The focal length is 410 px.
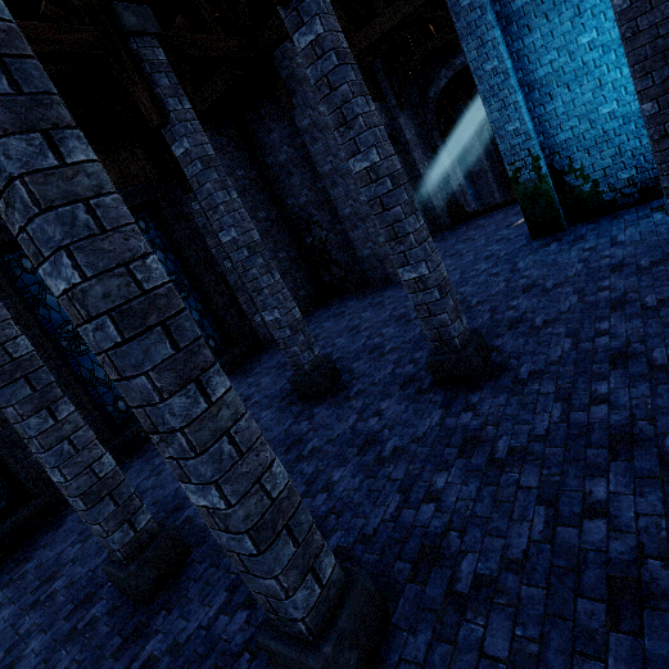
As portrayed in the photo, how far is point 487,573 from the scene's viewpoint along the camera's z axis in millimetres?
3466

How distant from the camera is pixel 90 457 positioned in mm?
4840

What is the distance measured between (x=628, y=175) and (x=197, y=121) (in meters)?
9.49

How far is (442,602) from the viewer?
135 inches

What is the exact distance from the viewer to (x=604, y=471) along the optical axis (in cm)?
377

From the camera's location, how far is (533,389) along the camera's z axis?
524 cm

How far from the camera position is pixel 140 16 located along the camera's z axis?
6179 mm

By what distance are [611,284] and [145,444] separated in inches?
410

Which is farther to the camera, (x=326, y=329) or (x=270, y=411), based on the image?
(x=326, y=329)

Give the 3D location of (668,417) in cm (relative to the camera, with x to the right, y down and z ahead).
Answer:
(316, 77, 395)

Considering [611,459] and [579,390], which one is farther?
[579,390]

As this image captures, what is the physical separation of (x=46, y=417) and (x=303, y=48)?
5.27 meters

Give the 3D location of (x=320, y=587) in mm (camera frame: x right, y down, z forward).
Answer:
(-103, 1820, 3128)

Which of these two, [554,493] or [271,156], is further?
[271,156]

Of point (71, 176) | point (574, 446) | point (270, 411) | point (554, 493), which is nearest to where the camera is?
point (71, 176)

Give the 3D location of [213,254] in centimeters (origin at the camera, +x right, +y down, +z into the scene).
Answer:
(-366, -245, 1231)

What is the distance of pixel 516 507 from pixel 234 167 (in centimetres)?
1310

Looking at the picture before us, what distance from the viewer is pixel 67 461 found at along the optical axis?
4668 millimetres

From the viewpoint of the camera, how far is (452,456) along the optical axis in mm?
4860

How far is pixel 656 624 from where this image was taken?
2.68 metres

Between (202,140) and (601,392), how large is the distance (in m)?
6.93

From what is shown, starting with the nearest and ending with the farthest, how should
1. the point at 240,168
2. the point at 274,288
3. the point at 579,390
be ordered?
the point at 579,390 → the point at 274,288 → the point at 240,168

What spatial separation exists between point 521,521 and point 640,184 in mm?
9258
